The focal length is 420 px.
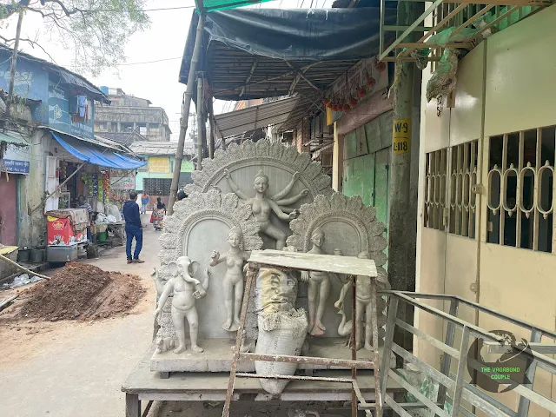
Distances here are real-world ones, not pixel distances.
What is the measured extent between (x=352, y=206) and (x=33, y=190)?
10.3 metres

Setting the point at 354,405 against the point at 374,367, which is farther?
the point at 354,405

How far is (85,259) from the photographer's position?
40.0ft

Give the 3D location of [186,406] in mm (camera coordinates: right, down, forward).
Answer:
(-906, 1954, 4109)

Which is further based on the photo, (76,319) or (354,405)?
(76,319)

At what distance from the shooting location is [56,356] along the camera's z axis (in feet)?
17.3

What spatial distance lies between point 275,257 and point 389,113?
445 centimetres

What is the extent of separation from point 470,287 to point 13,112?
11.2m

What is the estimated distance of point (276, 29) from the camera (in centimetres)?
438

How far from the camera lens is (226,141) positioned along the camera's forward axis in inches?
631

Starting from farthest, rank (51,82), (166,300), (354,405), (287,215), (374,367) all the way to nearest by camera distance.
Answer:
(51,82)
(287,215)
(166,300)
(354,405)
(374,367)

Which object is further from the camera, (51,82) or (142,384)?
(51,82)

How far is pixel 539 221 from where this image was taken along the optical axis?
2746 millimetres

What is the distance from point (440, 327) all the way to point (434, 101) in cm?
226

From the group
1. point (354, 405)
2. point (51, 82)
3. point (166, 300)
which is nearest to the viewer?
point (354, 405)

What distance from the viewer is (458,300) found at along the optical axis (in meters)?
2.83

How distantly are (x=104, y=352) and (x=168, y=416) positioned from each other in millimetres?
1951

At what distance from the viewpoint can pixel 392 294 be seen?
115 inches

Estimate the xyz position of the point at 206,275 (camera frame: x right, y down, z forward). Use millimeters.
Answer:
(-640, 601, 3711)

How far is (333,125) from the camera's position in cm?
1000

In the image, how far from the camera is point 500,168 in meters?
3.17

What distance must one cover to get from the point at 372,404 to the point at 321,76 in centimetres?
572

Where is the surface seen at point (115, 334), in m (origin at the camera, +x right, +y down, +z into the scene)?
(-2.40, 1.86, 6.15)
